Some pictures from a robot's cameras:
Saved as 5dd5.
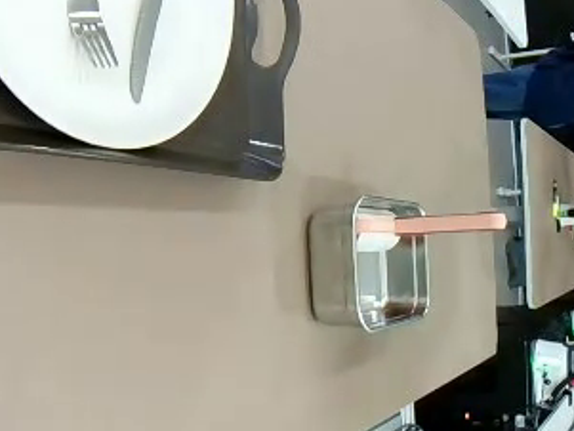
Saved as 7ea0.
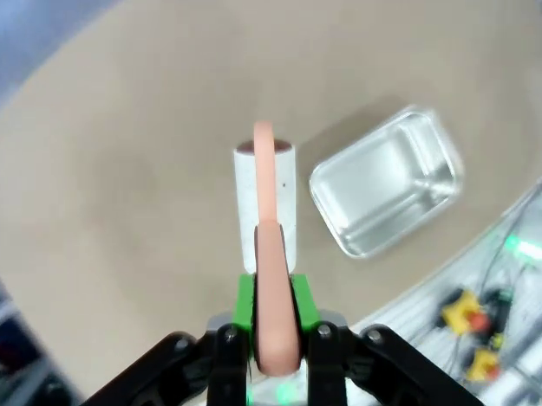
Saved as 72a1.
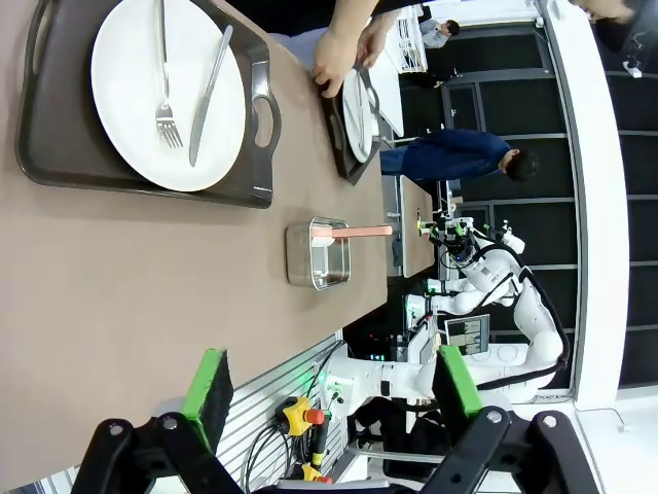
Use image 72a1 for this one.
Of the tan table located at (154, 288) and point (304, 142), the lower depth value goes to the tan table located at (154, 288).
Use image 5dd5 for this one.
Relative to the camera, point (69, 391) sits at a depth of 0.398 meters.
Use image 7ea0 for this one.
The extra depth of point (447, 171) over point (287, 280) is 0.235 meters.
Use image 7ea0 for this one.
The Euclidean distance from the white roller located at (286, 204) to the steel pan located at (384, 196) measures 0.255 meters.
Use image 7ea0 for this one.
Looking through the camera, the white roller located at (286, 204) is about 0.212 meters away.
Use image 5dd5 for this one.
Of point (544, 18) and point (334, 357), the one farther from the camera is point (544, 18).
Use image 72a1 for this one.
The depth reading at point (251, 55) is 0.540 meters.
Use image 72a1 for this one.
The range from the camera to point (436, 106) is 4.467 meters.
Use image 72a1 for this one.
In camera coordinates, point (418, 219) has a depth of 2.473 meters.
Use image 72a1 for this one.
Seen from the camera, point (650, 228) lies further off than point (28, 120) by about 2.923 meters.
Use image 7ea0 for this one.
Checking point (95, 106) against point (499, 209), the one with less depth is point (95, 106).
